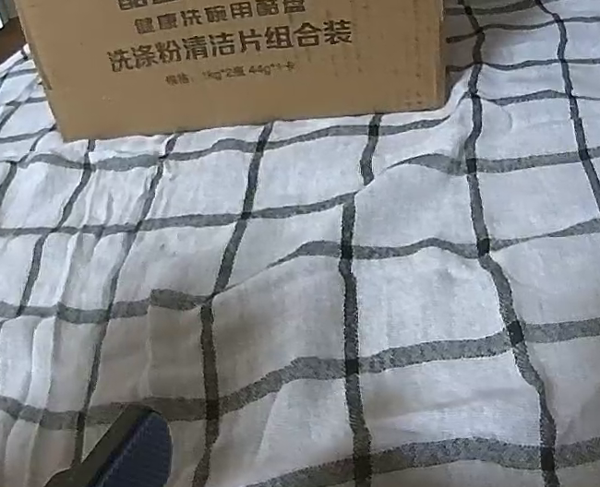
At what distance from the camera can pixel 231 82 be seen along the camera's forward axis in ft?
0.98

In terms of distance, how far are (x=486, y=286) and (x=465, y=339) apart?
2.7 centimetres

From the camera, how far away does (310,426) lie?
0.18 m

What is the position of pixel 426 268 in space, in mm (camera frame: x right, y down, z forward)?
(49, 10, 218)

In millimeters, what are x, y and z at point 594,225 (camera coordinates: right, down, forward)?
(126, -8, 221)

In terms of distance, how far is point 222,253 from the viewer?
0.25 m

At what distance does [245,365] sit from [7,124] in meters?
0.30

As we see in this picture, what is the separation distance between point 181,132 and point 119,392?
168 millimetres

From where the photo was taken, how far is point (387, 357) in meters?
0.20

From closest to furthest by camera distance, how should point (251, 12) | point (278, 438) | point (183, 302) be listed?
point (278, 438), point (183, 302), point (251, 12)

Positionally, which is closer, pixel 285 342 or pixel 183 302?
pixel 285 342

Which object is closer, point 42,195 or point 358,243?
point 358,243

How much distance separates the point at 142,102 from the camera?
0.31 m

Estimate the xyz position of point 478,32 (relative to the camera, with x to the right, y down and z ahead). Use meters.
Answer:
(0.117, -0.144, 0.353)

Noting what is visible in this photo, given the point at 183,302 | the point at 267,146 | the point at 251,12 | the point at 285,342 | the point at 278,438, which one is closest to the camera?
the point at 278,438

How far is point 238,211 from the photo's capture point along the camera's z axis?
0.881 ft

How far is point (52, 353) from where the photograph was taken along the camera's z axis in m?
0.23

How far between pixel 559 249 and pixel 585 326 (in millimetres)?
40

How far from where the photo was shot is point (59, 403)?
207 mm

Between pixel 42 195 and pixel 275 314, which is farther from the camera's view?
pixel 42 195

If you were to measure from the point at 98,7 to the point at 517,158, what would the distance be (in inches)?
9.05

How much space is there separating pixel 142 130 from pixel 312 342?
184 millimetres

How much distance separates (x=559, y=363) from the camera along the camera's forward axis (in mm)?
178
